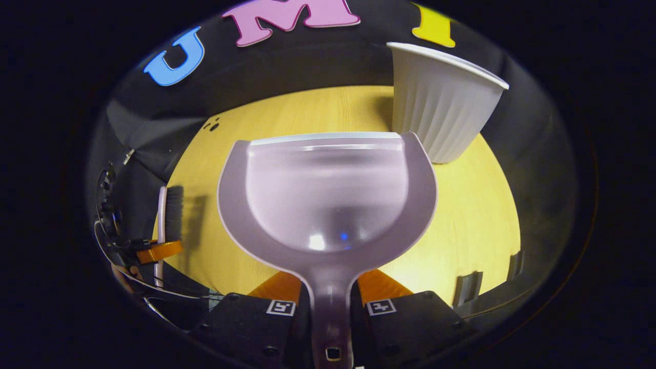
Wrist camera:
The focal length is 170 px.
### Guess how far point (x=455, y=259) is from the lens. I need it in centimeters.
15.4 centimeters.

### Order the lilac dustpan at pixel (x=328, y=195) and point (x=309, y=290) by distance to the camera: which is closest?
Point (x=309, y=290).

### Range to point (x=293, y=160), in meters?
0.161 meters.

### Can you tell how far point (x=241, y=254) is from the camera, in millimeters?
197 millimeters.

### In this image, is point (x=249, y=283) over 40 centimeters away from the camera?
No.

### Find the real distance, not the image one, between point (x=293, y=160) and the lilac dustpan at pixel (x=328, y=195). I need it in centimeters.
5.3 centimeters.

